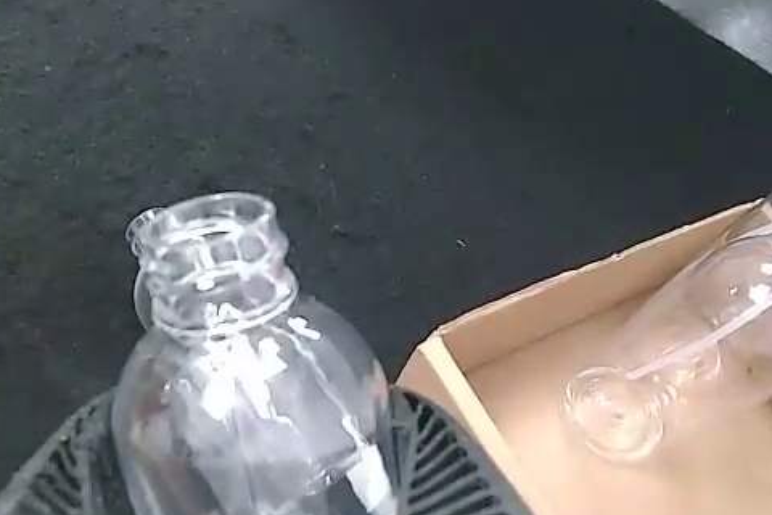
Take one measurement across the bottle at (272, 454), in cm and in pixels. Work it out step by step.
Physical size ≈ 4.3 cm
Opposite edges: (120, 465), (386, 446)
Size in pixels = sqrt((386 - 120)^2 + (465 - 446)^2) = 267 px
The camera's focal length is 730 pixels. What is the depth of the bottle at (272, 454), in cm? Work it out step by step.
Distance = focal length * physical size / size in pixels = 730 * 4.3 / 267 = 11.8 cm
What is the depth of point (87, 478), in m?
0.110
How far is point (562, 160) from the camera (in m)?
0.324
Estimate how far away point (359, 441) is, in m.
0.112
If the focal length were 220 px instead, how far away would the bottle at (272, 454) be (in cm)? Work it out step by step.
Distance = focal length * physical size / size in pixels = 220 * 4.3 / 267 = 3.5 cm
